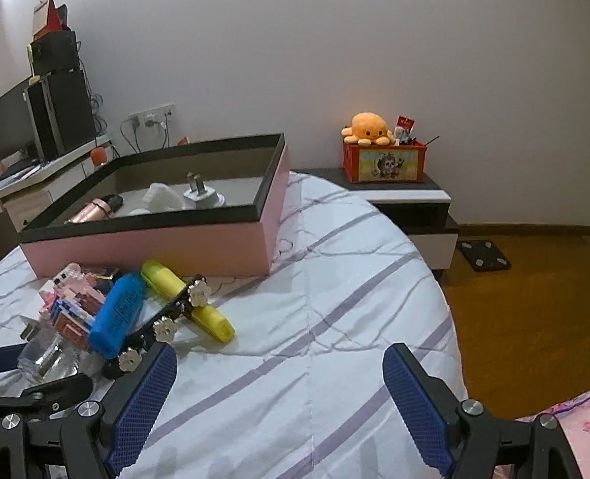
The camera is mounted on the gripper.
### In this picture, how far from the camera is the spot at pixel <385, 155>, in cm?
Maybe 113.6 centimeters.

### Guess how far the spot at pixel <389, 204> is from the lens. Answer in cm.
Approximately 107.3 centimeters.

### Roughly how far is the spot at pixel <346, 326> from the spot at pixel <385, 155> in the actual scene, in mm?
Estimated: 1082 millimeters.

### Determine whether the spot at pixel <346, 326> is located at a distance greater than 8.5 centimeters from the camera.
Yep

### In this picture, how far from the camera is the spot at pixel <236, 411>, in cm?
Maybe 13.2 centimeters.

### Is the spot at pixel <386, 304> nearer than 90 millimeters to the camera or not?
Nope

